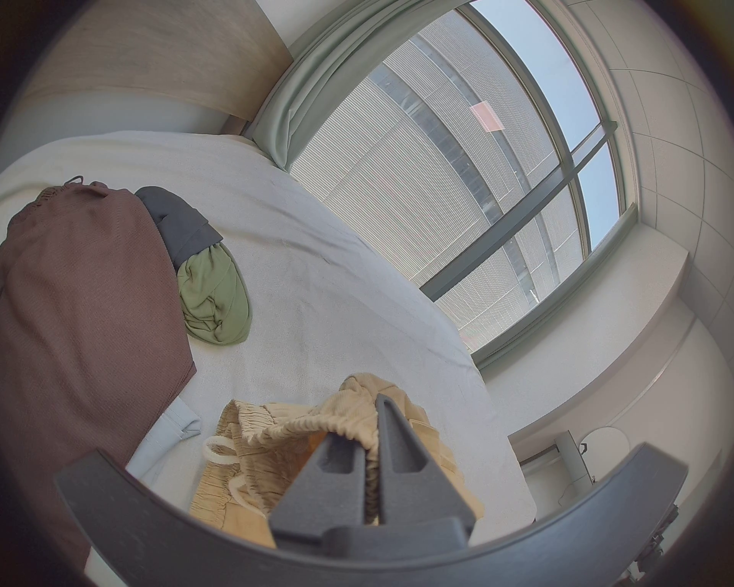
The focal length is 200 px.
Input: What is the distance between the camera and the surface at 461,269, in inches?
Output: 54.3 in
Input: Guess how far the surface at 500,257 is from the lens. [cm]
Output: 136.0 cm
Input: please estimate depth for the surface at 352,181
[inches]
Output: 42.3 in
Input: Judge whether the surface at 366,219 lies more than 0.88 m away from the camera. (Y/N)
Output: Y
